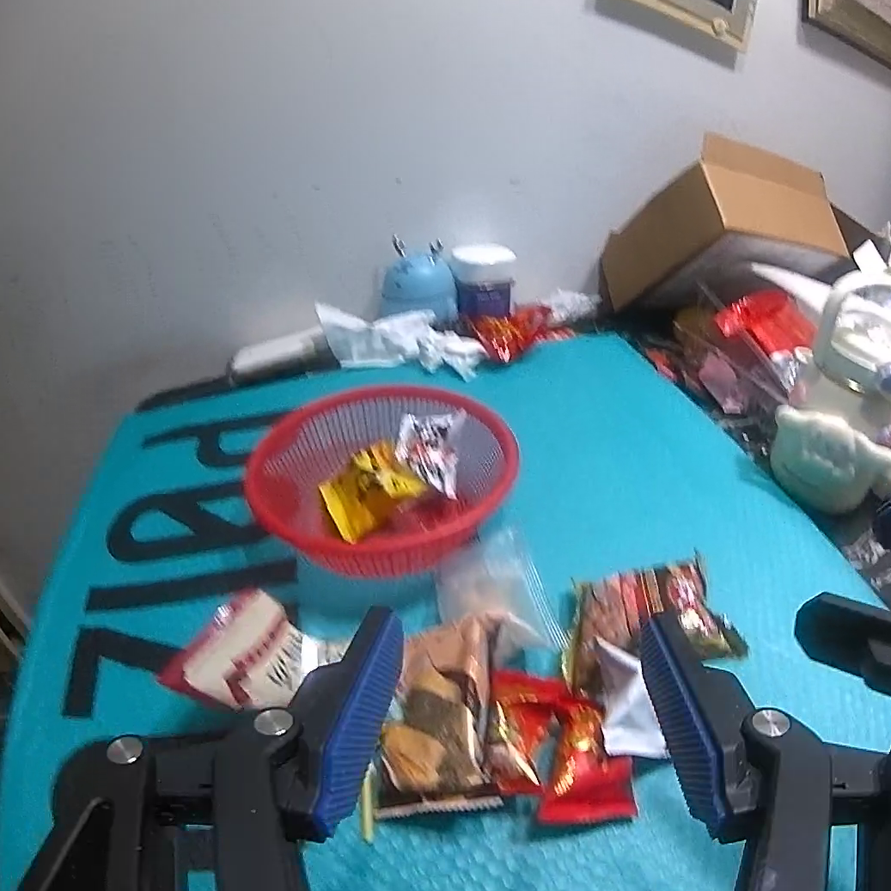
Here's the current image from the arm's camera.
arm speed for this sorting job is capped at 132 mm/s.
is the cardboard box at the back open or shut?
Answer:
open
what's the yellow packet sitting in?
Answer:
it's in the red plastic basket.
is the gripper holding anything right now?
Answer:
no, its jaws are open and not gripping anything.
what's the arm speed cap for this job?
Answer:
132 mm/s
